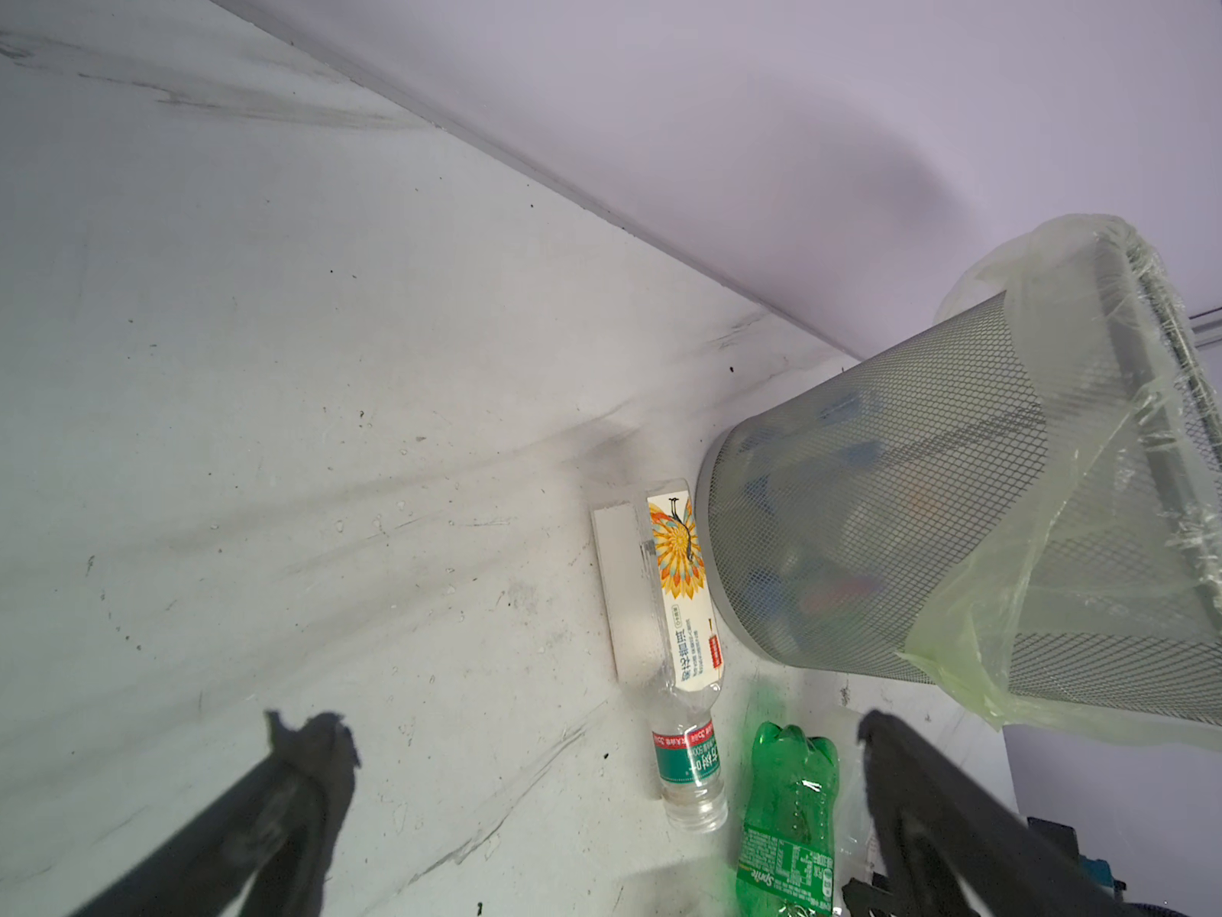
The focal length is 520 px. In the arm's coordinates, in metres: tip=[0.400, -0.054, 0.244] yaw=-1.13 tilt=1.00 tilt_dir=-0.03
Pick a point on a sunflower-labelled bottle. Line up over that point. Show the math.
Sunflower-labelled bottle: pixel (685, 619)
Going straight down, the gripper lands at: (362, 696)
Error right in the image ≈ 0.166 m
Error up in the image ≈ 0.039 m
Image right, in the arm's axes = (cos(yaw), sin(yaw)) = (cos(-1.13), sin(-1.13)) = (0.427, -0.904)
Image up, in the arm's axes = (-sin(yaw), cos(yaw)) = (0.904, 0.427)
Move = error right × image right + error up × image up = 0.166 × (0.427, -0.904) + 0.039 × (0.904, 0.427) = (0.106, -0.133) m
New position = tip + move = (0.400, -0.054) + (0.106, -0.133) = (0.506, -0.187) m
Length of the move = √(0.106² + (-0.133)²) = 0.170 m
Lined up before moving (within 0.02 m)? 0.170 ≥ 0.02, so no
